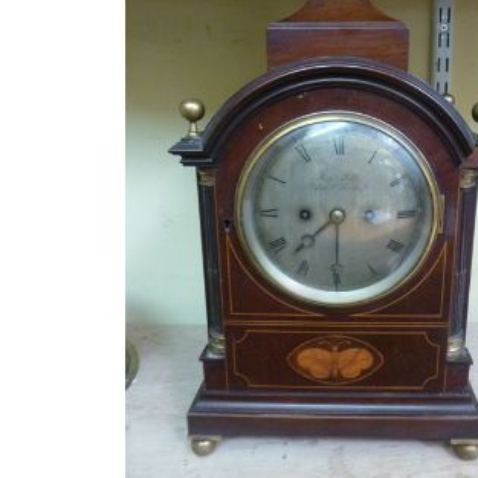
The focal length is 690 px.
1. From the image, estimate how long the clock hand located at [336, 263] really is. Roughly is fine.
around 75 millimetres
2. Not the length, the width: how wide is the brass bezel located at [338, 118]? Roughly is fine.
It measures about 189 millimetres.
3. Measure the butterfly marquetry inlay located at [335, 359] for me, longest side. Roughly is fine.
Roughly 92 millimetres at its longest.
